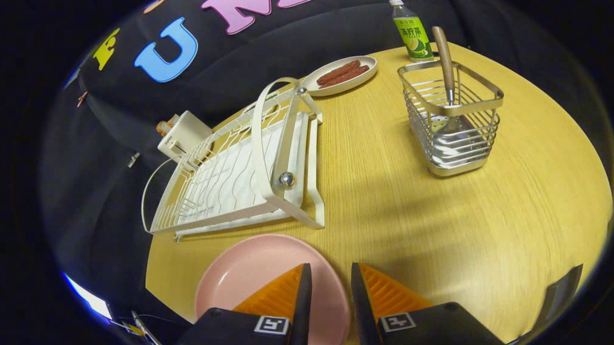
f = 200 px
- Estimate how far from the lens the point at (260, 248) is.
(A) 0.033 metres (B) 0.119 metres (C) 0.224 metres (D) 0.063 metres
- C
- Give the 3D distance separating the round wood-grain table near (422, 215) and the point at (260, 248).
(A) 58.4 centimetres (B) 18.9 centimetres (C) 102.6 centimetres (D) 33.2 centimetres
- B
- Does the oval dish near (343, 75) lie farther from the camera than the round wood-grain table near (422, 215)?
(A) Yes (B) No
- A
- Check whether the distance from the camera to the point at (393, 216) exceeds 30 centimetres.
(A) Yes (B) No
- B
